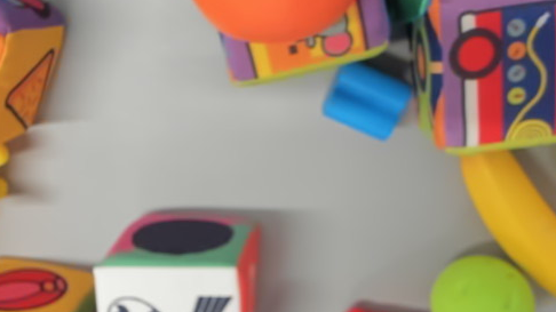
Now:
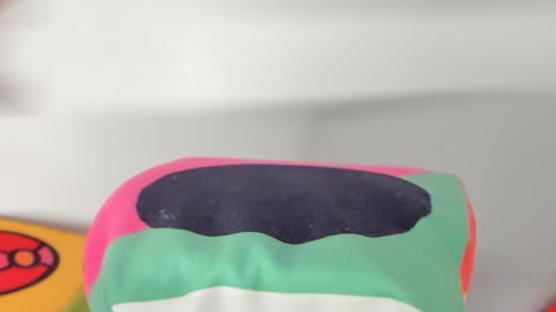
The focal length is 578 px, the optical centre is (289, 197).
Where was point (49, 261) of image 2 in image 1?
[62, 287]
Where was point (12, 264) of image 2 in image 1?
[42, 290]
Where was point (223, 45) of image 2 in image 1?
[158, 168]
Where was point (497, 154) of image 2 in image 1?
[314, 227]
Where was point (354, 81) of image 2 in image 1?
[231, 187]
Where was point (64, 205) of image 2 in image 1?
[70, 253]
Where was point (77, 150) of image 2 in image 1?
[77, 223]
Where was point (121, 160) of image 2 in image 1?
[102, 229]
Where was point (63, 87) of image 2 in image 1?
[70, 189]
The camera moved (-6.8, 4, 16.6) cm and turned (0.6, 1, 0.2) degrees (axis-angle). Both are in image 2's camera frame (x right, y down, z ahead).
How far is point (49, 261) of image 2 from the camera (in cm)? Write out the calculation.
In image 1: (62, 287)
Lens distortion: small
Without the rotation = (62, 287) rotated by (-0.6, -1, -0.2) degrees = (50, 295)
Shift in y = 295 - 261 = 34 px
Pixels from centre = 295 - 197 = 98 px
Depth = (focal length · move down - pixels from centre · move ahead) / shift = (578 · 4 - 98 · 16.6) / 34 = (2312 - 1626.8) / 34 = 685.2 / 34 = 20.2 cm
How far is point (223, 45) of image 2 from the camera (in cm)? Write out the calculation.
In image 1: (158, 168)
Lens distortion: small
Without the rotation = (158, 168) rotated by (-0.6, -1, -0.2) degrees = (147, 174)
Shift in y = 174 - 45 = 129 px
Pixels from centre = 174 - 197 = -23 px
Depth = (focal length · move down - pixels from centre · move ahead) / shift = (578 · 4 - (-23) · 16.6) / 129 = (2312 - (-381.8)) / 129 = 2693.8 / 129 = 20.9 cm
